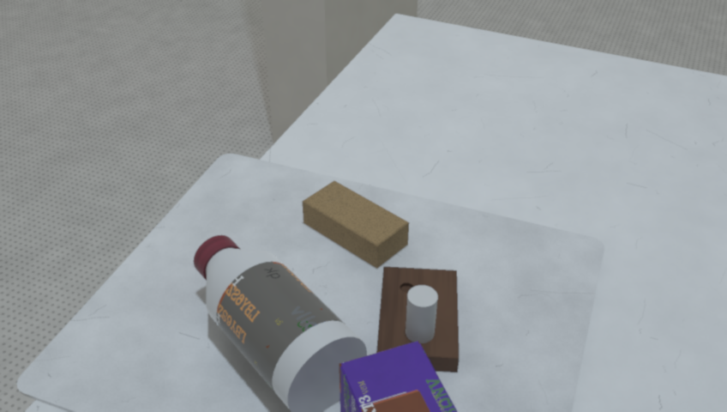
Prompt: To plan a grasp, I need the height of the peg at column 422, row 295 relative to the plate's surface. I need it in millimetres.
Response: 32 mm

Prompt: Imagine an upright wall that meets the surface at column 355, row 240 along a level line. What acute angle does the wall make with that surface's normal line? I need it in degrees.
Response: 90 degrees

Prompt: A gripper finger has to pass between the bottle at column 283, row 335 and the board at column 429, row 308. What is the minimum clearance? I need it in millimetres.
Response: 14 mm

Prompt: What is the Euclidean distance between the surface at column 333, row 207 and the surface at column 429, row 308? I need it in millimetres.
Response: 135 mm

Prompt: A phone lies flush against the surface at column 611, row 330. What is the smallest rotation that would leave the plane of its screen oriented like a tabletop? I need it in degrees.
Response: 0 degrees

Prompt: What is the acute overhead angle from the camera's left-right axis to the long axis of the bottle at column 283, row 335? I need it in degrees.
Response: 52 degrees

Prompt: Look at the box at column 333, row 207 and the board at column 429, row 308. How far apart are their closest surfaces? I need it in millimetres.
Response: 11 mm

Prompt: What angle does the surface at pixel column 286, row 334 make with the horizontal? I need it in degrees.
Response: 25 degrees

